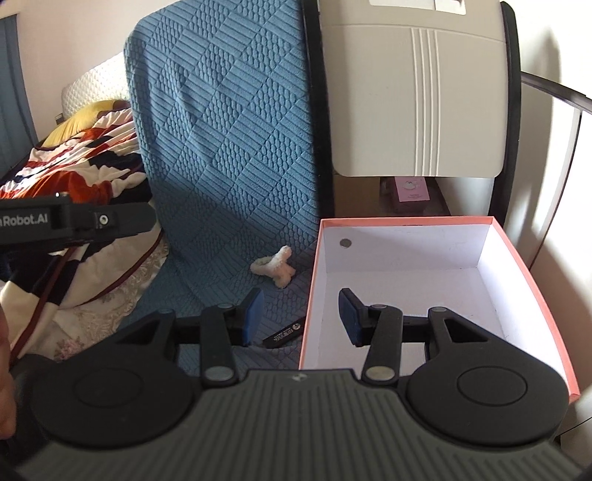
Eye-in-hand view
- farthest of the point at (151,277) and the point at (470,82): The point at (151,277)
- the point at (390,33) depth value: 30.1 cm
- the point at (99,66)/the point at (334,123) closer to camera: The point at (334,123)
